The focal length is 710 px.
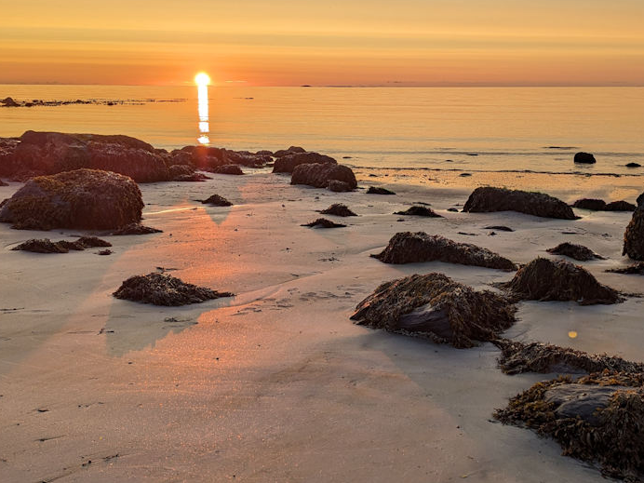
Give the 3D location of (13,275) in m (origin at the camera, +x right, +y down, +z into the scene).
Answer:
(-3.72, 0.40, 9.08)

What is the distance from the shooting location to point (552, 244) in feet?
38.3

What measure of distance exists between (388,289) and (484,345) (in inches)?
51.8

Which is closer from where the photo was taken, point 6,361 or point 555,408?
point 555,408

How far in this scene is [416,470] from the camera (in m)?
4.29

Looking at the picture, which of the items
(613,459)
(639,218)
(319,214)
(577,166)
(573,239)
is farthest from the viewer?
(577,166)

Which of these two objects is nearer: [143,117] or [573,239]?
[573,239]

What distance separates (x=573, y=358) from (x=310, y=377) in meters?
2.14

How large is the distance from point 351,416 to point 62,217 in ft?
28.7

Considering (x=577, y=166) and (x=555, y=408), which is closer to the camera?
(x=555, y=408)

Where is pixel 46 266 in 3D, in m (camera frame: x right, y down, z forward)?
(-3.52, 0.31, 9.58)

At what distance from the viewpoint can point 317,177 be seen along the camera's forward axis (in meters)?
20.8

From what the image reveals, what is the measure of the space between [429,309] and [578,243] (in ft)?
21.5

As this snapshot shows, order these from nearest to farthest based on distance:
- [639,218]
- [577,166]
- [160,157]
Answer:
[639,218], [160,157], [577,166]

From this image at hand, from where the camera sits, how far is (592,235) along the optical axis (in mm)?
12915

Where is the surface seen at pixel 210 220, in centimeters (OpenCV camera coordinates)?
(-209, -42, 1375)

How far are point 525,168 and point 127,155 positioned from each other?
17.0m

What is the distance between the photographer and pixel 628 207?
1681cm

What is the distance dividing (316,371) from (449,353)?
47.9 inches

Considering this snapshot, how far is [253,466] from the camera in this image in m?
4.38

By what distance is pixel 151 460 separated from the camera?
4.49 metres

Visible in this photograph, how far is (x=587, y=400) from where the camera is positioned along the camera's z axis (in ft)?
15.2

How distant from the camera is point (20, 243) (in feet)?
36.1
